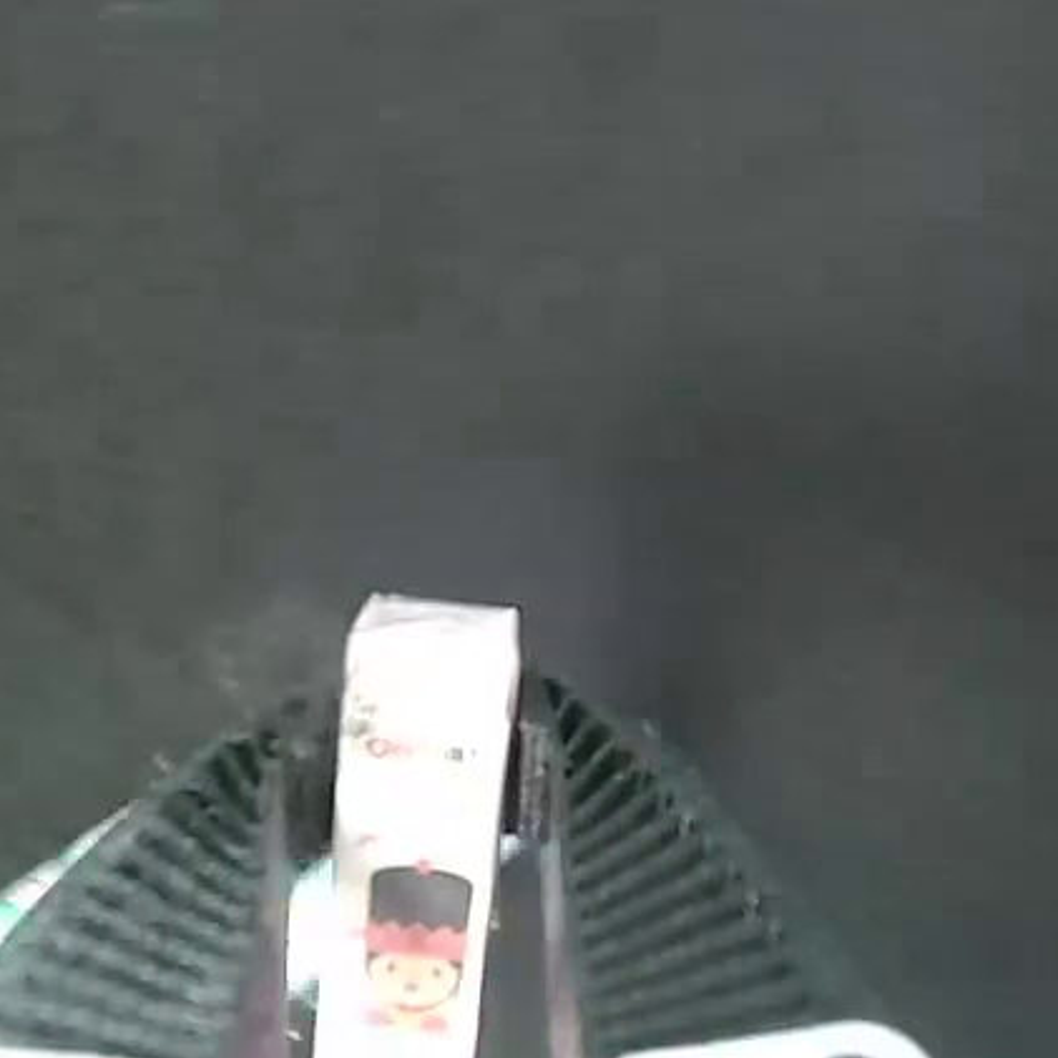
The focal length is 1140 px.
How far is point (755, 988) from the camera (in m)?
0.084
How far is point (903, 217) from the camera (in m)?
0.174
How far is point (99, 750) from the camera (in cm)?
18.5
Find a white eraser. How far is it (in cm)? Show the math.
Pixel: (420, 843)
Edge pixels: (331, 884), (492, 899)
Apparent span = sqrt((492 - 331)^2 + (899 - 884)^2) = 162 px
Actual span ≈ 1.6 cm
Depth = focal length * actual span / apparent span = 1140 * 1.6 / 162 = 11.3 cm
